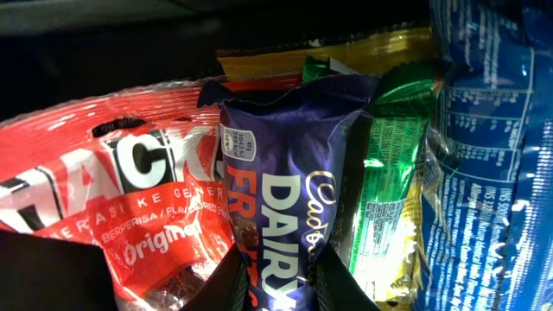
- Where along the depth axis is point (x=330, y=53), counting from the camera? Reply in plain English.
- Close to 91 millimetres.
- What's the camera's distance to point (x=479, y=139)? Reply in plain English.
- It's 70 millimetres away.
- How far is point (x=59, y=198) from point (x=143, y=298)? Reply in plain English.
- About 40 millimetres, straight-line.
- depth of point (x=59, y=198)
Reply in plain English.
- It's roughly 84 millimetres from the lens.
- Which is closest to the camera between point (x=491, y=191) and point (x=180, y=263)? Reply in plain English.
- It's point (x=491, y=191).
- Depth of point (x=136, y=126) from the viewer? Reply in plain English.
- About 83 millimetres from the camera.
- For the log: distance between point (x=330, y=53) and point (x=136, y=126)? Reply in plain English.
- It comes to 65 millimetres.
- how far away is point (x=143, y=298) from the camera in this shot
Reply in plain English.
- Roughly 89 millimetres.
